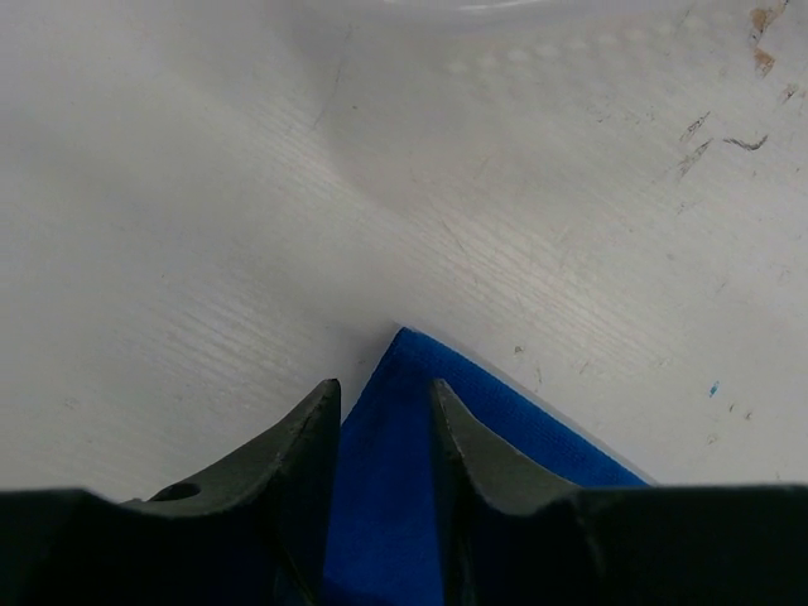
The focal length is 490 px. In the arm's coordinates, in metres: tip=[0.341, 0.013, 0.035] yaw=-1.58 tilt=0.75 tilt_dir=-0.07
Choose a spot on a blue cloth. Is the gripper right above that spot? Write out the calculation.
Blue cloth: pixel (383, 543)
Spot straight below the gripper: (383, 370)
Error right in the image ~ 0.000 m
Error up in the image ~ -0.065 m
Image right, in the arm's axes = (cos(yaw), sin(yaw)) = (cos(-1.58), sin(-1.58)) = (-0.009, -1.000)
Image up, in the arm's axes = (-sin(yaw), cos(yaw)) = (1.000, -0.009)
Move = error right * image right + error up * image up = 0.000 * (-0.009, -1.000) + (-0.065) * (1.000, -0.009) = (-0.065, 0.001) m
New position = tip + move = (0.341, 0.013) + (-0.065, 0.001) = (0.276, 0.014) m
Distance to move = sqrt((-0.065)**2 + 0.001**2) = 0.065 m
Lined up (within 0.02 m)? 0.065 >= 0.02, so no
